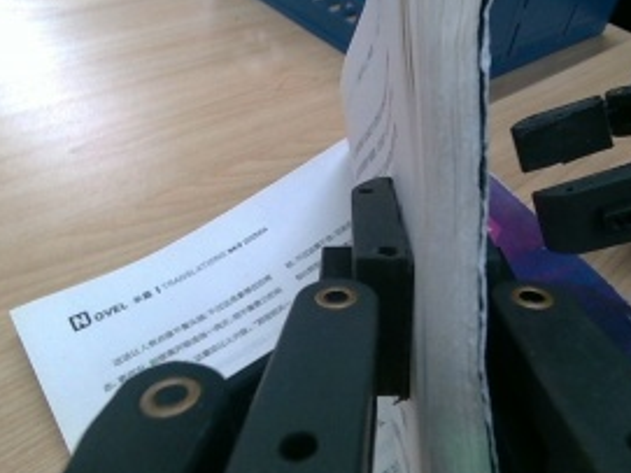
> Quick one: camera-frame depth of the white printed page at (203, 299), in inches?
8.2 inches.
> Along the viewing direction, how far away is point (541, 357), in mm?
61 millimeters.
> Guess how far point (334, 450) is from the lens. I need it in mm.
50 millimeters.
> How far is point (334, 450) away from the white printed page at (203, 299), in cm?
16.5 centimeters.
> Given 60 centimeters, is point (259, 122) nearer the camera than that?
Yep.
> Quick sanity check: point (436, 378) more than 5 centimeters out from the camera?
Yep.
